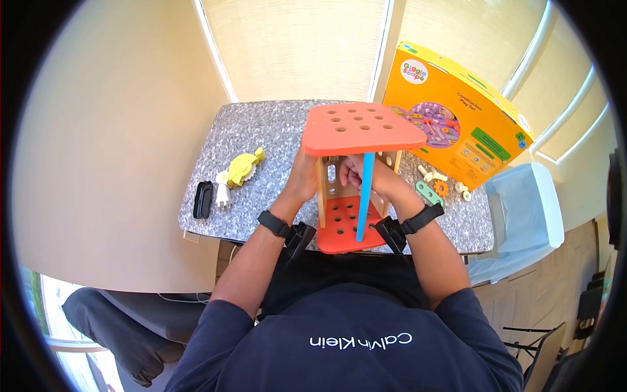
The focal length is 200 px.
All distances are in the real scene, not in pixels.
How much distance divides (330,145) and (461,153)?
425mm

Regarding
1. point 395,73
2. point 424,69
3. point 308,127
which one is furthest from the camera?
point 395,73

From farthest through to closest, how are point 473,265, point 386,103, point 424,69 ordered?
point 473,265 > point 386,103 > point 424,69

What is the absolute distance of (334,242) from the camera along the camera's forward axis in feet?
1.332

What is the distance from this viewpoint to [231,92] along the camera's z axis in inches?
37.74

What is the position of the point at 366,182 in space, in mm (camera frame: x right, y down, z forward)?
(71, -25, 288)

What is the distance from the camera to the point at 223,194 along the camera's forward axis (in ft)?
1.566

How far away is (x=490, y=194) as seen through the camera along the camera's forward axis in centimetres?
73.1

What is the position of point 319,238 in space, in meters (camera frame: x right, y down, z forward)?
(0.004, 0.081, 0.410)

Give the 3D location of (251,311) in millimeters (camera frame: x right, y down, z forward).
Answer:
(-120, 203, 308)

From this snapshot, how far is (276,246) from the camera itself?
0.331 meters

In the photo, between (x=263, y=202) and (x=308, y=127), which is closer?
(x=308, y=127)

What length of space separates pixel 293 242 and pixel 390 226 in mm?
174

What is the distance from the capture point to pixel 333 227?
42.8cm

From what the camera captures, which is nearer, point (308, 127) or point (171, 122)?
point (308, 127)

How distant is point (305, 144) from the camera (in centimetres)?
24.5

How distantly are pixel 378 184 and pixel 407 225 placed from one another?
0.279ft

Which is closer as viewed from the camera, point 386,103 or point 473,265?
point 386,103

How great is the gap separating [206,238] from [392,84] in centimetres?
90.7

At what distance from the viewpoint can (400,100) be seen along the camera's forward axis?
425mm

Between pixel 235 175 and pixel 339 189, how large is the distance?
0.893 ft

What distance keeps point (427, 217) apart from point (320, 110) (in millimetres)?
248

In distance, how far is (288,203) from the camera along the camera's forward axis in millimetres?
328
